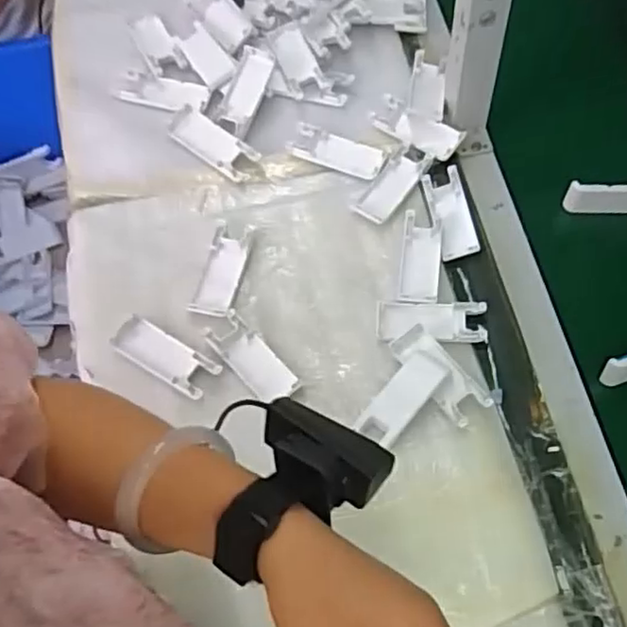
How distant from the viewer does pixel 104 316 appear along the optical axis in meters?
0.66

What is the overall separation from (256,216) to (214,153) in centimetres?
8.9

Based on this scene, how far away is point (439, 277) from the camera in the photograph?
64.8 cm

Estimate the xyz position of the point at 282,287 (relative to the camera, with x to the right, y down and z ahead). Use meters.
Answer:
(-0.028, -0.024, 0.668)

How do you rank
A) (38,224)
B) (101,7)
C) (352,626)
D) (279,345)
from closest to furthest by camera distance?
(352,626) < (279,345) < (101,7) < (38,224)

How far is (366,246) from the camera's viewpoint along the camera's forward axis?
2.215 feet

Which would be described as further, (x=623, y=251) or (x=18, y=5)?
(x=18, y=5)

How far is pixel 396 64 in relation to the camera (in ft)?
2.54

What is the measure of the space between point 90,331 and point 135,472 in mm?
331

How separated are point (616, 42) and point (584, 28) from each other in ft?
0.17

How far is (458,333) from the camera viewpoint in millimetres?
622

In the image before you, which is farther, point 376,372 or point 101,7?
point 101,7

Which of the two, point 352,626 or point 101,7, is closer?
point 352,626

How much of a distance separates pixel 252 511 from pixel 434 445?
29.4 cm

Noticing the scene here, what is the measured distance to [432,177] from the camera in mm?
708

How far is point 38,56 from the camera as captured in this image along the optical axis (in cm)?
94.1

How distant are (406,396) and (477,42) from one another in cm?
34.7

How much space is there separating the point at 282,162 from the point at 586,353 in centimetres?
44.6

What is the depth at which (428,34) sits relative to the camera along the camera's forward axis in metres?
0.80

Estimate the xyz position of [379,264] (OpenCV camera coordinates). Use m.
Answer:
(0.067, -0.047, 0.663)

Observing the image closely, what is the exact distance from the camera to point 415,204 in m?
0.69

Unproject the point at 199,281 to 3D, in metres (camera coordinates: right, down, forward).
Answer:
(-0.109, -0.029, 0.671)

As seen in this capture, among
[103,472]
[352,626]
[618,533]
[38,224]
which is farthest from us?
[38,224]
